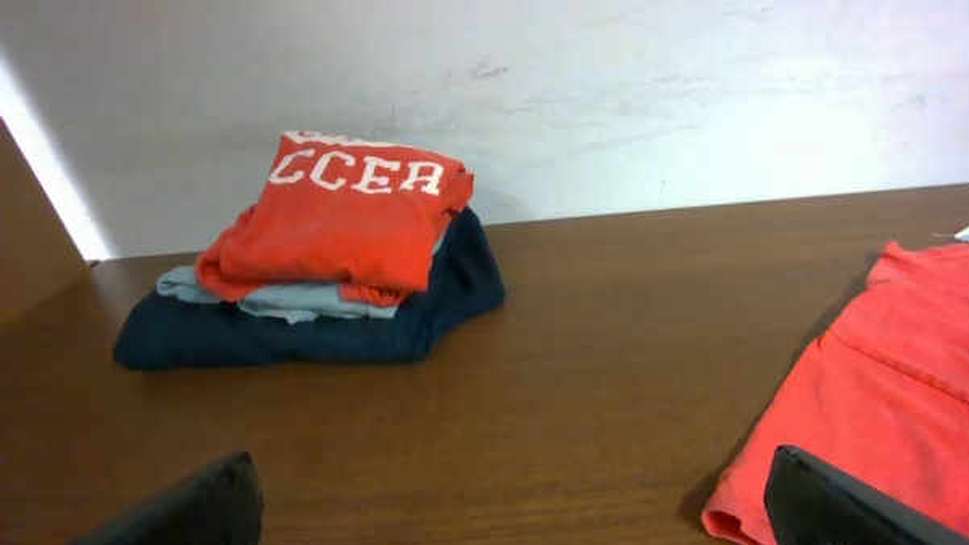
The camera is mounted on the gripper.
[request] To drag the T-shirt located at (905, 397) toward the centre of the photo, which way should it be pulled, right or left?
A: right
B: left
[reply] B
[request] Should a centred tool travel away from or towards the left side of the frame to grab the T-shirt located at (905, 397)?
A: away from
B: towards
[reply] A
